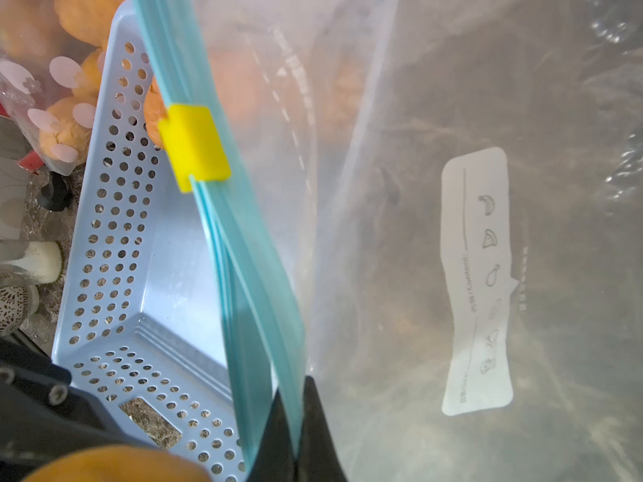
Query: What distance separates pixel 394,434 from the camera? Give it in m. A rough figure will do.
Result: About 0.21m
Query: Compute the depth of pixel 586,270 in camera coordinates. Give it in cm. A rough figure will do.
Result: About 18cm
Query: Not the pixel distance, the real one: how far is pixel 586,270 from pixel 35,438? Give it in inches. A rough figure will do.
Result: About 10in
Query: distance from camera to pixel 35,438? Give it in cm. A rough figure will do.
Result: About 7cm
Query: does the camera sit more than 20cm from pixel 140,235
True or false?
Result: True
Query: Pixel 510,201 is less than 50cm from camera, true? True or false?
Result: True
